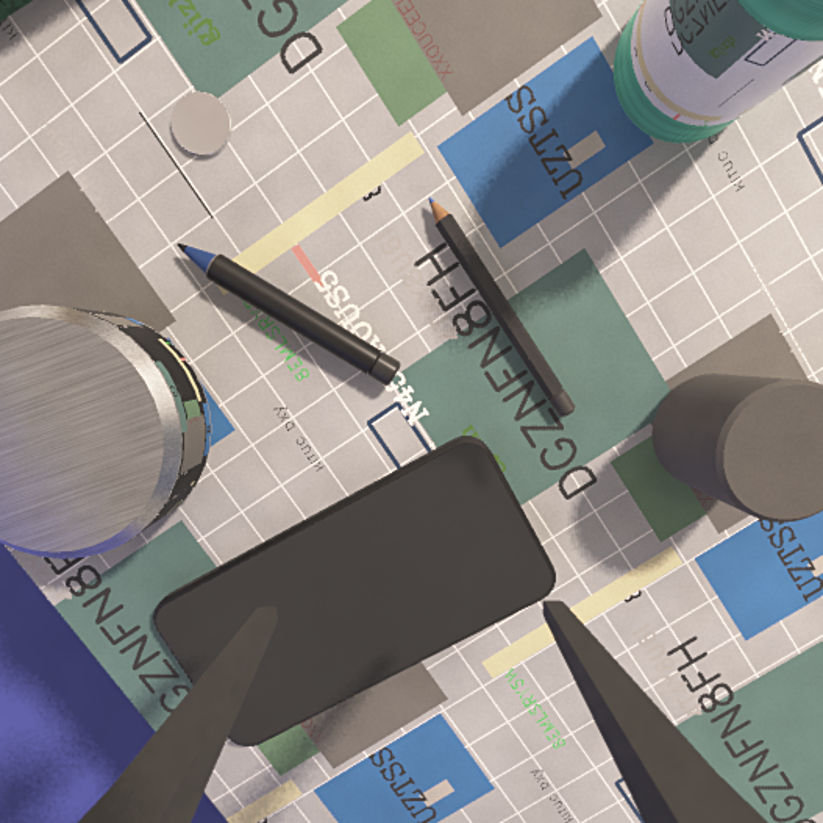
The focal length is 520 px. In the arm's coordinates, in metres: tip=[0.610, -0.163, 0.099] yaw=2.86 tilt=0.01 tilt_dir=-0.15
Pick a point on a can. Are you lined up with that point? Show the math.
Can: pixel (78, 430)
Going straight down, the gripper lands at: (409, 528)
Error right in the image ≈ -0.106 m
Error up in the image ≈ 0.044 m
Image right, in the arm's axes = (cos(yaw), sin(yaw)) = (cos(2.86), sin(2.86)) = (-0.961, 0.278)
Image up, in the arm's axes = (-sin(yaw), cos(yaw)) = (-0.278, -0.961)
Move = error right × image right + error up × image up = -0.106 × (-0.961, 0.278) + 0.044 × (-0.278, -0.961) = (0.090, -0.072) m
Goal = tip + move = (0.610, -0.163) + (0.090, -0.072) = (0.700, -0.235) m
Length of the move = √(0.090² + (-0.072)²) = 0.115 m
Lined up (within 0.02 m)? 0.115 ≥ 0.02, so no
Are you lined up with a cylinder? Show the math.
Cylinder: pixel (755, 442)
Going straight down, the gripper lands at: (409, 528)
Error right in the image ≈ 0.106 m
Error up in the image ≈ 0.037 m
Image right, in the arm's axes = (cos(yaw), sin(yaw)) = (cos(2.86), sin(2.86)) = (-0.961, 0.278)
Image up, in the arm's axes = (-sin(yaw), cos(yaw)) = (-0.278, -0.961)
Move = error right × image right + error up × image up = 0.106 × (-0.961, 0.278) + 0.037 × (-0.278, -0.961) = (-0.112, -0.006) m
Goal = tip + move = (0.610, -0.163) + (-0.112, -0.006) = (0.498, -0.169) m
Length of the move = √((-0.112)² + (-0.006)²) = 0.112 m
Lined up (within 0.02 m)? 0.112 ≥ 0.02, so no
